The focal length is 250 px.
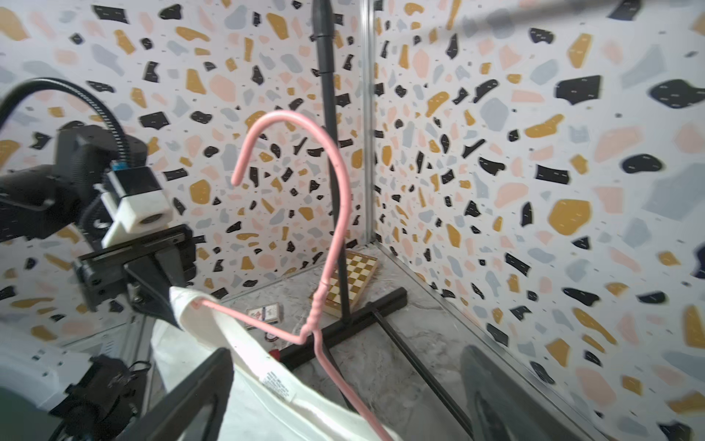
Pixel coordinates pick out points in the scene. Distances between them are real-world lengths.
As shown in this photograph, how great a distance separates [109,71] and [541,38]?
2.729ft

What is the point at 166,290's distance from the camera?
24.0 centimetres

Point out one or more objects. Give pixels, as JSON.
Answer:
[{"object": "chessboard", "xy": [350, 275]}, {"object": "hanger", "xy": [343, 215]}]

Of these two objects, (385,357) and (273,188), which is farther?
(273,188)

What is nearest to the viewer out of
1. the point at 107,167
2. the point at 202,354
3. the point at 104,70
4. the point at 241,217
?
the point at 202,354

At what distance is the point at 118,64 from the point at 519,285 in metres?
0.968

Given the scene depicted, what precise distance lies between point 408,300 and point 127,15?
90.5 cm

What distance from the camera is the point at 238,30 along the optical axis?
23.80 inches

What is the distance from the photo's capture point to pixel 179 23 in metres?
0.552

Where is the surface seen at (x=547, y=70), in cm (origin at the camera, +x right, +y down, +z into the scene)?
(32.4, -22.4, 39.9)

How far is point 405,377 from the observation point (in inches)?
20.86

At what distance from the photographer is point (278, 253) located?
2.840 ft

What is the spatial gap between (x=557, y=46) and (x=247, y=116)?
26.37 inches

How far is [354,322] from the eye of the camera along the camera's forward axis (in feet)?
2.023

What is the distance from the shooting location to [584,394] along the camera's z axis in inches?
18.20

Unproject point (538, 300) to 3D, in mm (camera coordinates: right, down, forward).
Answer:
(386, 153, 498)

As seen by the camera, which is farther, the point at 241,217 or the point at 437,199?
the point at 241,217

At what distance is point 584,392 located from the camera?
462 millimetres
